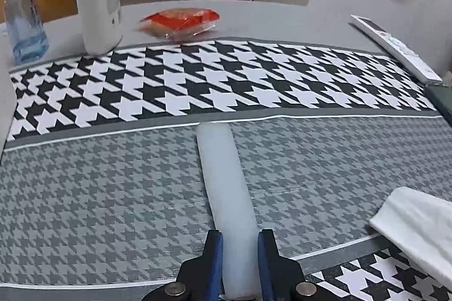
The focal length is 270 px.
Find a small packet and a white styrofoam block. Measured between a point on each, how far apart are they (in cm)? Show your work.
Small packet: at (173, 23), depth: about 24.5 cm
White styrofoam block: at (221, 169), depth: about 15.5 cm
Offset across the image: about 16.6 cm
Depth offset = 24.5 - 15.5 = 9.0 cm
Straight-line distance = sqrt(offset across the image^2 + depth offset^2) = sqrt(16.6^2 + 9.0^2) = 18.9 cm
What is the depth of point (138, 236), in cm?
12.9
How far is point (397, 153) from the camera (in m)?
0.194
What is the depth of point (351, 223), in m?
0.149
